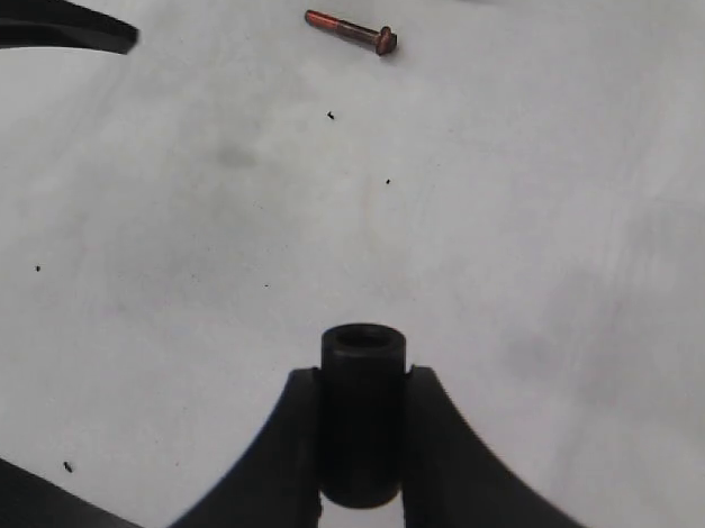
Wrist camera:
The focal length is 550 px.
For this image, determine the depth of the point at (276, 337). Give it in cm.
Roughly 36.5 cm from the viewpoint.
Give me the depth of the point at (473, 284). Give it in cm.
Close to 35.8 cm.
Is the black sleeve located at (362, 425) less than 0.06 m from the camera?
No
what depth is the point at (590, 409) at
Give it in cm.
Its depth is about 33.2 cm.
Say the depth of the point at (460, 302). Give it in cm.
Estimated at 35.6 cm.
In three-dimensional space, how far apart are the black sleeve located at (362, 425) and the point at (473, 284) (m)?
They're about 0.263 m apart.
